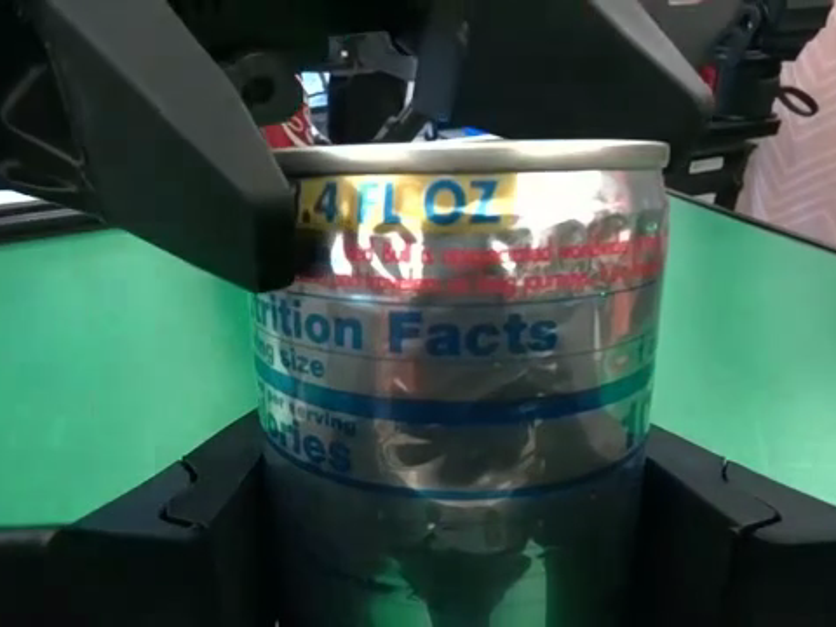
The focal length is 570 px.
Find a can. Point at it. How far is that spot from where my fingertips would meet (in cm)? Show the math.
Where the fingertips would meet: at (435, 418), depth: about 11.0 cm
Can: at (457, 338), depth: about 6.1 cm
Ahead = object depth - fingertip depth = 6.1 - 11.0 = -4.9 cm
Right of the fingertips: about -0.2 cm
Down from the fingertips: about -1.7 cm
Distance = sqrt(ahead^2 + right^2 + down^2) = sqrt((-4.9)^2 + (-0.2)^2 + (-1.7)^2) = 5.2 cm
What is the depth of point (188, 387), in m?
0.295
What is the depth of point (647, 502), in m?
0.076
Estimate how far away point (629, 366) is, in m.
0.067
